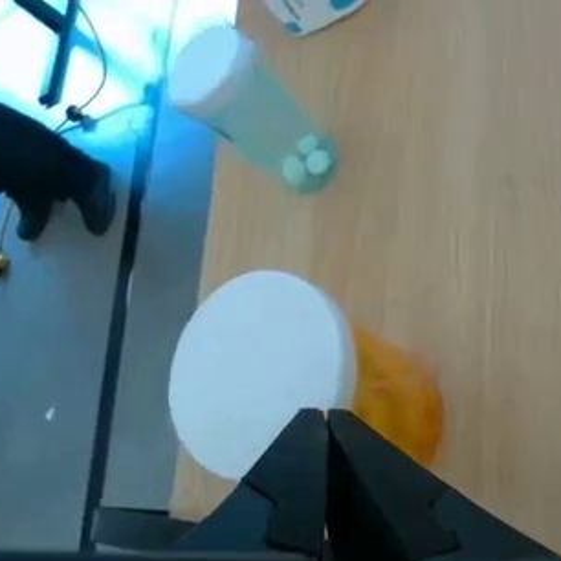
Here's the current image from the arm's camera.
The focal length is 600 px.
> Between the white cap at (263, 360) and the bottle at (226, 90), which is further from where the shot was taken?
bottle
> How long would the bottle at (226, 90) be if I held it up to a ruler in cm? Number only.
6.4
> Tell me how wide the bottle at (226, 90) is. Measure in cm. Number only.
2.6
